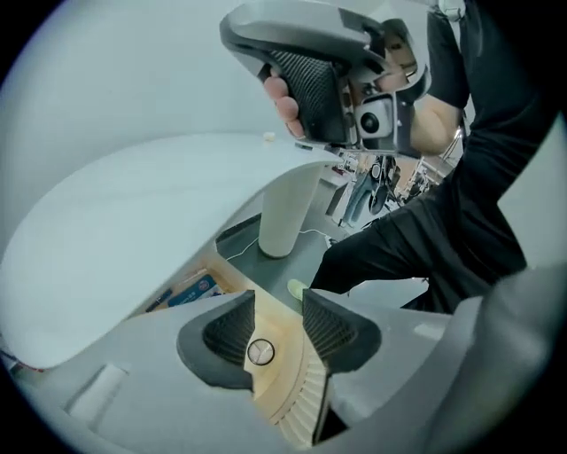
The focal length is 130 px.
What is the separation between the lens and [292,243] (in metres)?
0.895

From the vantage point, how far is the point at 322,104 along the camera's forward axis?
86mm

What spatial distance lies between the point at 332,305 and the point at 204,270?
0.285m

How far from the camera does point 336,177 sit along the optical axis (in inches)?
54.68

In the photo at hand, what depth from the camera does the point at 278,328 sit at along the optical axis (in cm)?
22.3

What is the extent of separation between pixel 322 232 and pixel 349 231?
0.727m

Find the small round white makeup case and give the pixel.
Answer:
[259, 352]

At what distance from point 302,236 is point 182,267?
1125mm

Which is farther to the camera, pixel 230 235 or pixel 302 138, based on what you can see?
pixel 230 235

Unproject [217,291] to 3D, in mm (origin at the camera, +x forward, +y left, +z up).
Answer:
(245, 133, -136)

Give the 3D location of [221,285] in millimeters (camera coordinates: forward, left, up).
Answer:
(255, 129, -126)

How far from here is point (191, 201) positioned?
0.389ft

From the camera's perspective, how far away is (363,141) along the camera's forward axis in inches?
3.91

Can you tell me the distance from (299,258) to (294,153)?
783mm

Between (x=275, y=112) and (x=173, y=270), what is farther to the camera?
(x=275, y=112)

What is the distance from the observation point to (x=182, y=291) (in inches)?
8.77

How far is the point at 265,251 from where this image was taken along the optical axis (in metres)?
0.909

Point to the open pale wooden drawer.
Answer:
[279,377]

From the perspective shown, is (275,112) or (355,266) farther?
(275,112)
